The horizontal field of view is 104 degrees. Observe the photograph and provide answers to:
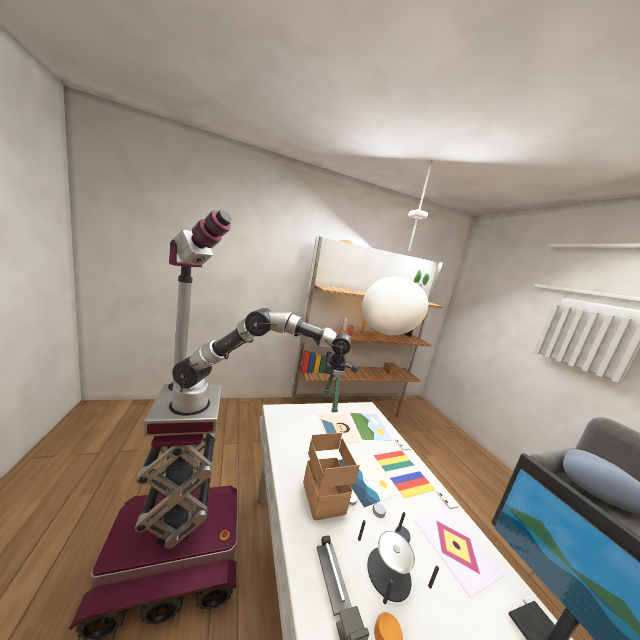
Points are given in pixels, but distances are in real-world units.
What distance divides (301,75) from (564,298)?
106.23 inches

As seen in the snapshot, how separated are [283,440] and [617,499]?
2.00 m

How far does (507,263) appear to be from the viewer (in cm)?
278.9

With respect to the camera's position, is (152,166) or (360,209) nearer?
(152,166)

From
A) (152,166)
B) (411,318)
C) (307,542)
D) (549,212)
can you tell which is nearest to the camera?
(307,542)

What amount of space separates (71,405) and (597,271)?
4.82 m

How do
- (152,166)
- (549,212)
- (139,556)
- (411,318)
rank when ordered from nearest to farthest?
(139,556) → (411,318) → (152,166) → (549,212)

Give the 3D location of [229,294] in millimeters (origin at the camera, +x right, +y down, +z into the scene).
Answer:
(-949, -267, 2581)

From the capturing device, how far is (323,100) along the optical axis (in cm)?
145.9

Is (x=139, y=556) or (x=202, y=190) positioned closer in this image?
(x=139, y=556)

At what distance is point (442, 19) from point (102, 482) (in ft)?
10.05

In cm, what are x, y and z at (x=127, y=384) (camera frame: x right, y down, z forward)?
(-197.5, 66.2, 252.7)

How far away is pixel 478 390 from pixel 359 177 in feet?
9.24

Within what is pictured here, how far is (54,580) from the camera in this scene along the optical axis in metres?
1.21

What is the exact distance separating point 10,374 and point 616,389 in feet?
14.31

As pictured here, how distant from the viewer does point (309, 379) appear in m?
2.34

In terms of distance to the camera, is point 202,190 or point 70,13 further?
point 202,190

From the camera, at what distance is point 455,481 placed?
7.479ft

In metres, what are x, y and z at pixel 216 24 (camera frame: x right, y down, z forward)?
(-0.454, -1.295, 1.079)

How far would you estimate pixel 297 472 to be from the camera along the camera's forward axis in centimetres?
117.8

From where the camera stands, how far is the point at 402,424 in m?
3.00

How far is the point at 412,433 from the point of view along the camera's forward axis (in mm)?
2865

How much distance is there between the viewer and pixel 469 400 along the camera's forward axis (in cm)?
307.1
